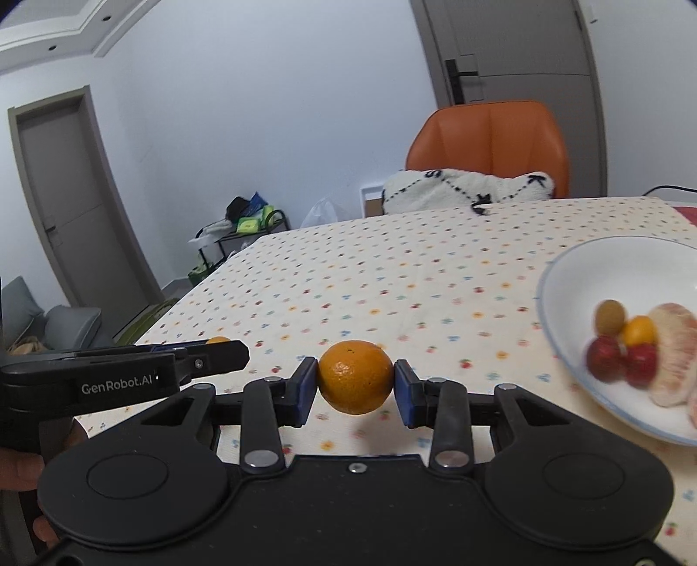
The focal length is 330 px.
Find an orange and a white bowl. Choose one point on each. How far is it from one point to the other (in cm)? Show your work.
Orange: pixel (356, 374), depth: about 12.1 cm
White bowl: pixel (582, 284), depth: about 19.7 cm
Difference across the image: about 16.8 cm
Depth difference = 19.7 - 12.1 = 7.6 cm
Total distance = sqrt(difference across the image^2 + depth difference^2) = sqrt(16.8^2 + 7.6^2) = 18.4 cm
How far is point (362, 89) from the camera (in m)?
1.436
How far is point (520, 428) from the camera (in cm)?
6.4
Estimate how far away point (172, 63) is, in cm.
153.4
